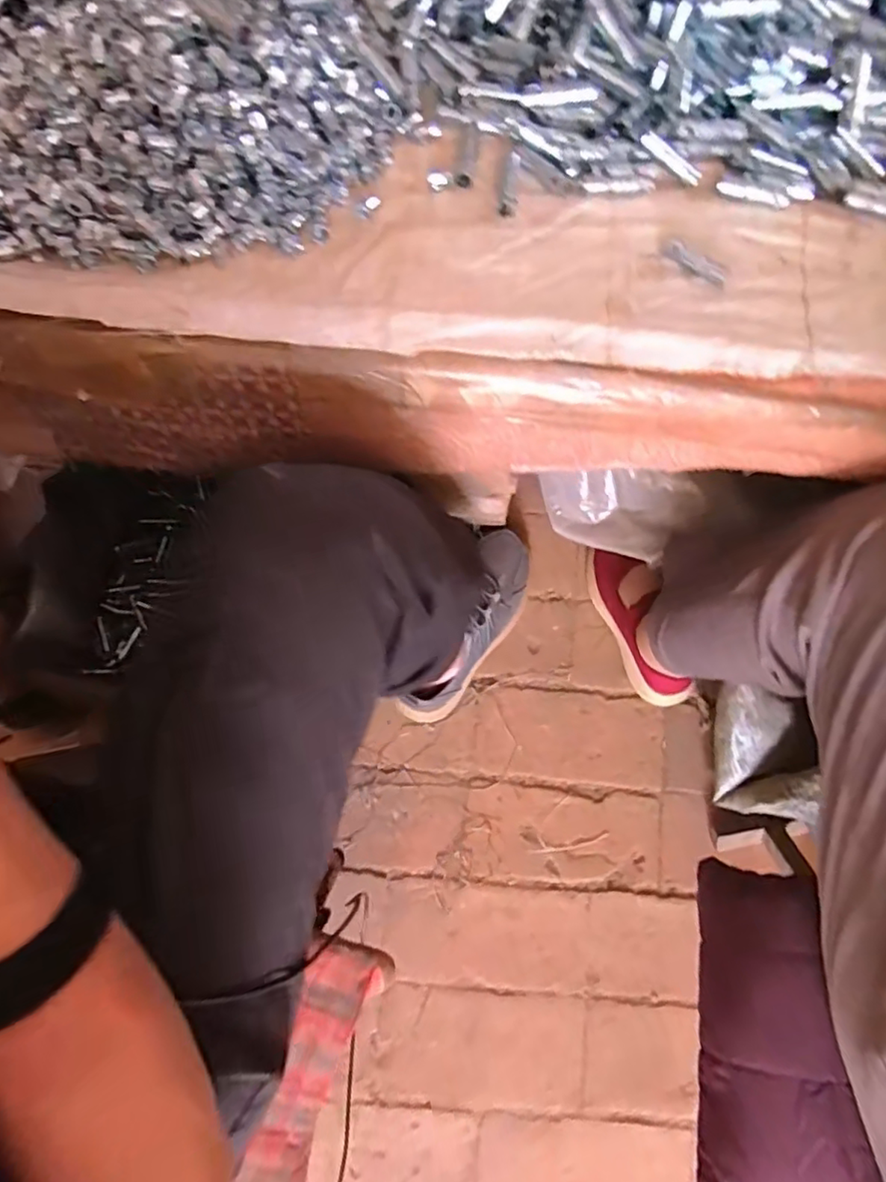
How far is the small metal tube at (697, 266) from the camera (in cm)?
35.4
